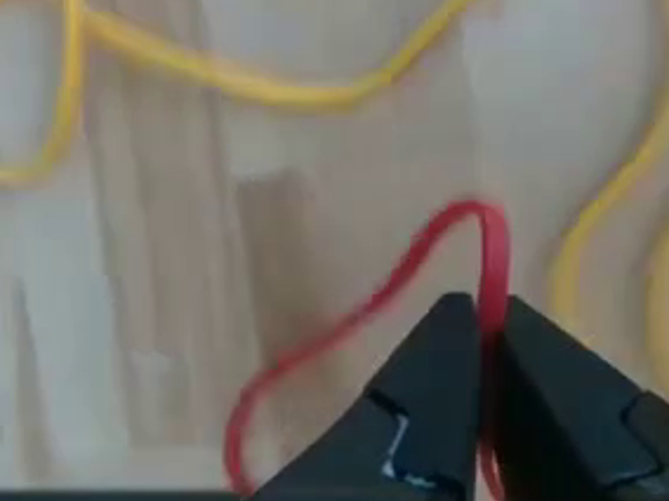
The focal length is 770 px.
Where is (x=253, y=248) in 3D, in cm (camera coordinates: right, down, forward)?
(-1.4, -0.1, 14.0)

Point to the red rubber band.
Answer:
(493, 257)

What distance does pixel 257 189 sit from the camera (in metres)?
0.14

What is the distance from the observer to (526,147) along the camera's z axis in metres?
0.12

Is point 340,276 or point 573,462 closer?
point 573,462

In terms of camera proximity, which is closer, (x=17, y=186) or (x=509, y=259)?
(x=509, y=259)

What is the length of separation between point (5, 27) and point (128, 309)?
5.7 centimetres

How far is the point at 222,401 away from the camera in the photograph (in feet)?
0.48

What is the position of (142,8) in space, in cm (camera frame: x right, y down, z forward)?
(-3.4, -4.3, 13.9)

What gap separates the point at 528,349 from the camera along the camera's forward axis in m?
0.09

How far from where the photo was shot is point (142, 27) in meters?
0.14

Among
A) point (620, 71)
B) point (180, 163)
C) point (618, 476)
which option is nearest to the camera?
point (618, 476)

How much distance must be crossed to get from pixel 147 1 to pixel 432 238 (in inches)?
2.59

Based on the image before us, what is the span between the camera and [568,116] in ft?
0.40

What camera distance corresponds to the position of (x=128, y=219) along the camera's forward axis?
14.5 cm

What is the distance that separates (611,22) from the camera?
0.388 ft
